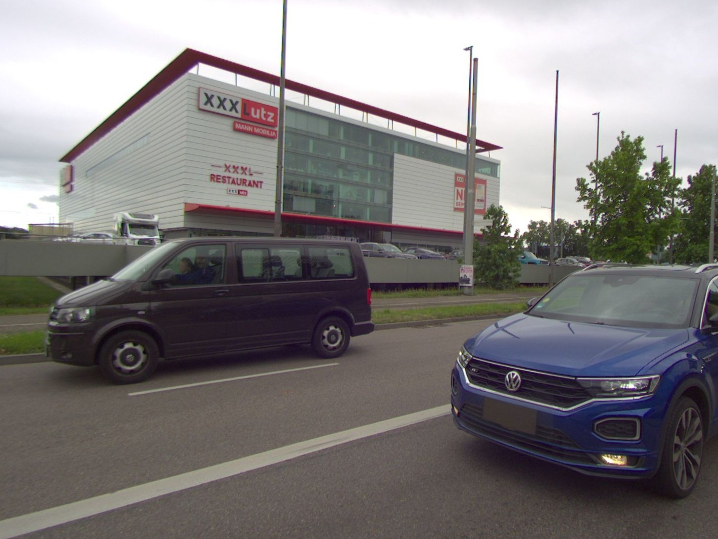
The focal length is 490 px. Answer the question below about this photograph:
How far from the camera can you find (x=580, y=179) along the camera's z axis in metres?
33.0

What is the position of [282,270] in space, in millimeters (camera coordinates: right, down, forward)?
(-1208, 20, 7864)

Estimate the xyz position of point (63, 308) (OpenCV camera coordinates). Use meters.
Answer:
(-3.72, 0.47, 6.40)

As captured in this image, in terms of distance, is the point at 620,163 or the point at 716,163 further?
the point at 716,163

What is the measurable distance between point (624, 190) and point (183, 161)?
2314 inches

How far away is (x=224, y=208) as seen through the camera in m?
68.5

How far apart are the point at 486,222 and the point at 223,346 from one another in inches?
582

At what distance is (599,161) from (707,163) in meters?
17.2

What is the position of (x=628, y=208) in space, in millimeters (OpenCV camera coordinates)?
(18072, -3911, 31309)

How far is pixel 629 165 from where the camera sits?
107ft

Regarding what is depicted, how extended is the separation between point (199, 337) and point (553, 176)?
22708 millimetres

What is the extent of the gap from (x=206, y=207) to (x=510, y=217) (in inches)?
2038

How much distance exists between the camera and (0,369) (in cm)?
733

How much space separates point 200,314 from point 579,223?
106 feet

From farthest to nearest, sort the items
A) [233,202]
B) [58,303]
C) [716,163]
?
[233,202] > [716,163] > [58,303]

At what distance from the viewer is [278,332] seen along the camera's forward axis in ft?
24.9

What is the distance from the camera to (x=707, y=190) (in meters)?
42.1

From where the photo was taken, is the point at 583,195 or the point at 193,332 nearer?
the point at 193,332

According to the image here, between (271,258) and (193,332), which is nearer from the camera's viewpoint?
(193,332)

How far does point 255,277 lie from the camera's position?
913 cm

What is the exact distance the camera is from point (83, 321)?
627cm

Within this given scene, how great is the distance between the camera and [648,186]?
30275 millimetres

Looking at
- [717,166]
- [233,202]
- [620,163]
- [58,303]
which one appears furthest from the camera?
[233,202]
